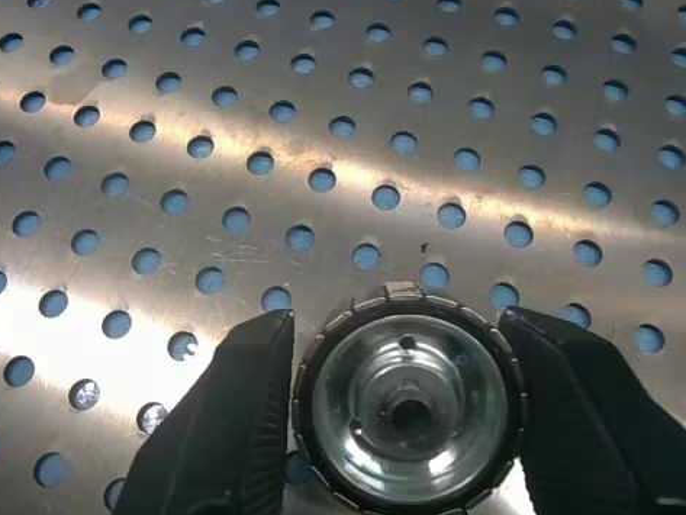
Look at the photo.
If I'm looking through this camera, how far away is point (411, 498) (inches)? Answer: 3.4
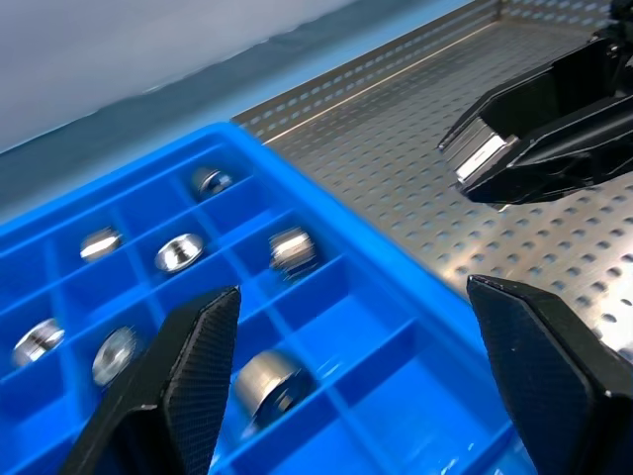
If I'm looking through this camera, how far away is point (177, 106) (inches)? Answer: 22.6
